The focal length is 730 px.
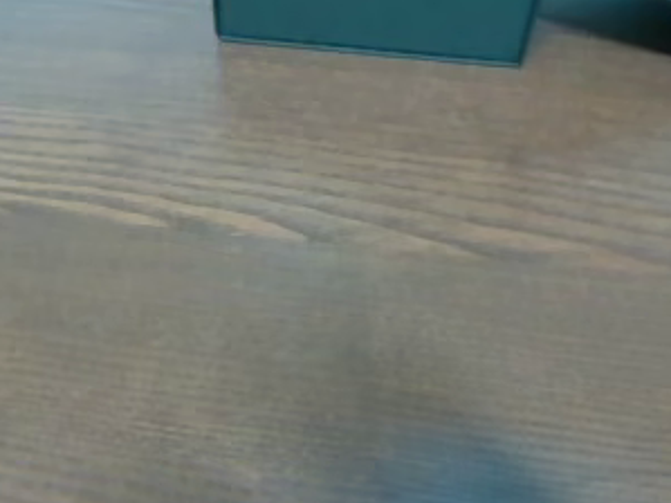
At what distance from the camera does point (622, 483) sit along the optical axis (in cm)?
24.3

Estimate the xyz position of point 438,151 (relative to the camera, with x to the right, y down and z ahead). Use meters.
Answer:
(0.051, -0.049, 0.370)

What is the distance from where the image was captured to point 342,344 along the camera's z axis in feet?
0.918

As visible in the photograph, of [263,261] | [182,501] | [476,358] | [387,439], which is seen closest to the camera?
[182,501]

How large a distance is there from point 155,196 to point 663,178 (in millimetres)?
244

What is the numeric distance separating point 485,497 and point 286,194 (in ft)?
0.547

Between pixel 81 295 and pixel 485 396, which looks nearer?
pixel 485 396

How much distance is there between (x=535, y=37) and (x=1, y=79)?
0.315 m

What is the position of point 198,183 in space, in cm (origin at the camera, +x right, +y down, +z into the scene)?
(-6.5, -3.2, 34.5)

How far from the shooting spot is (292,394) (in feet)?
0.861

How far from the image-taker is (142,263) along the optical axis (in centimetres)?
30.6

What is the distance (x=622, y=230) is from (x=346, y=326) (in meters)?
0.139

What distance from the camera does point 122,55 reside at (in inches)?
16.75

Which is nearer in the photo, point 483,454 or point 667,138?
point 483,454

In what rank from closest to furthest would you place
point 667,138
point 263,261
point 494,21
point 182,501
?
point 182,501 → point 263,261 → point 667,138 → point 494,21

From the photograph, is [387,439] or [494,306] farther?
[494,306]

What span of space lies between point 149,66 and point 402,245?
0.640ft

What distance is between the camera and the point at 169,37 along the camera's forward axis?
440mm

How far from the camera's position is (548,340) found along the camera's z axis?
0.939 ft

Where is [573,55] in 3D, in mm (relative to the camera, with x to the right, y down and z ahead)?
(141, -116, 444)

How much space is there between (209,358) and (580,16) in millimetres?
347

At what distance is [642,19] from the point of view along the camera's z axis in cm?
48.0

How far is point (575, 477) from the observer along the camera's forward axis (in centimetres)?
24.4
